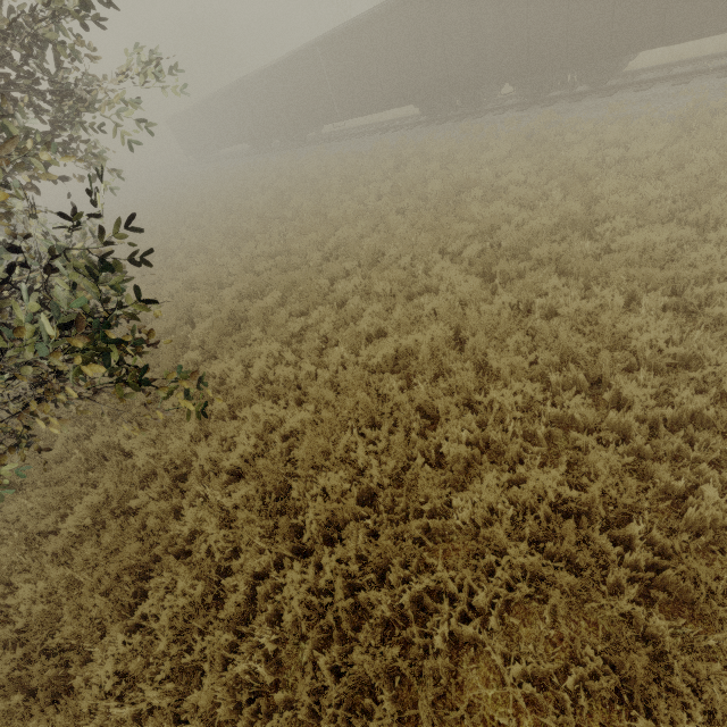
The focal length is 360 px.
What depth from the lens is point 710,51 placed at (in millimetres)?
13203

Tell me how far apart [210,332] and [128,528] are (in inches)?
194

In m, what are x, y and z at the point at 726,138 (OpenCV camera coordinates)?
(8.03, -4.99, 8.05)

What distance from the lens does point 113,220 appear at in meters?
30.9

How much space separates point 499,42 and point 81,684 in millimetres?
19819

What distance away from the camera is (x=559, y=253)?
7.03 m

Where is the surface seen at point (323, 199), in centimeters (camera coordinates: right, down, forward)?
(-170, -693, 1534)

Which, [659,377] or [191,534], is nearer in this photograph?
[659,377]

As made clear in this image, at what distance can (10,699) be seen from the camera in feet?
13.4

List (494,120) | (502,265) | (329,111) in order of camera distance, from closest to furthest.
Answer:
(502,265)
(494,120)
(329,111)

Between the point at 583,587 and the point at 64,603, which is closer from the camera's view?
the point at 583,587

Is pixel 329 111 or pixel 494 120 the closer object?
pixel 494 120

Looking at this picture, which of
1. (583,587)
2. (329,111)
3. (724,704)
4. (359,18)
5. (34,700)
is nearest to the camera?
(724,704)

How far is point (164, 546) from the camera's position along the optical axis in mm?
5309

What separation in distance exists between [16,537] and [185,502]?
3334 mm

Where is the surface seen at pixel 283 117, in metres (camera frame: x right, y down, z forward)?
(-5.48, -16.82, 24.86)

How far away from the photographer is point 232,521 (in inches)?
210

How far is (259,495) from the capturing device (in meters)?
5.43

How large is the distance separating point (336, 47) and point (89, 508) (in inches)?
880

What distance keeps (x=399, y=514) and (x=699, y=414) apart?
150 inches

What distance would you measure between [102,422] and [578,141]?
1535 cm

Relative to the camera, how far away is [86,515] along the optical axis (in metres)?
5.98
